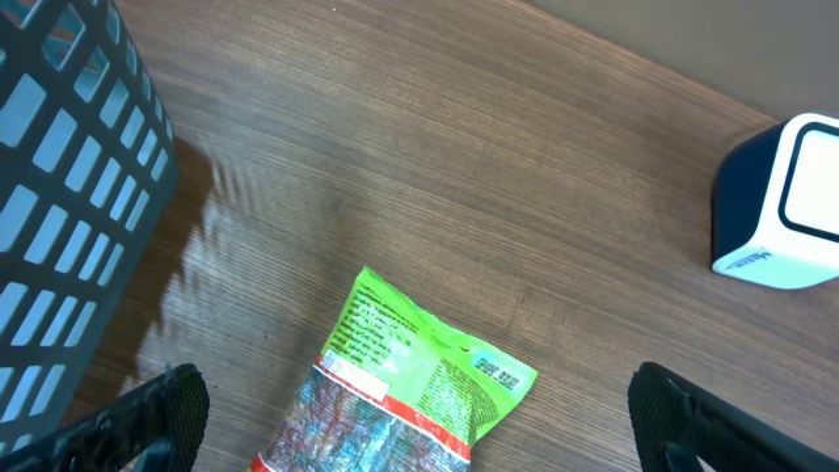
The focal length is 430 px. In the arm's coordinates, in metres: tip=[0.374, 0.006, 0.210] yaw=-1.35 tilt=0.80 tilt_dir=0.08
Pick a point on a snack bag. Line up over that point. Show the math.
Snack bag: at (412, 387)
Where the gripper would land: (374, 385)
Offset right in the image ≈ 0.024 m
Offset up in the image ≈ -0.001 m
Image right, in the arm's axes = (cos(yaw), sin(yaw)) = (cos(-1.35), sin(-1.35)) = (0.219, -0.976)
Image up, in the arm's axes = (-sin(yaw), cos(yaw)) = (0.976, 0.219)
Move = offset right × image right + offset up × image up = 0.024 × (0.219, -0.976) + (-0.001) × (0.976, 0.219) = (0.004, -0.024) m
New position = tip + move = (0.374, 0.006) + (0.004, -0.024) = (0.378, -0.018) m
Distance to move = √(0.004² + (-0.024)²) = 0.024 m
Lined up before the move (within 0.02 m)? 0.024 ≥ 0.02, so no
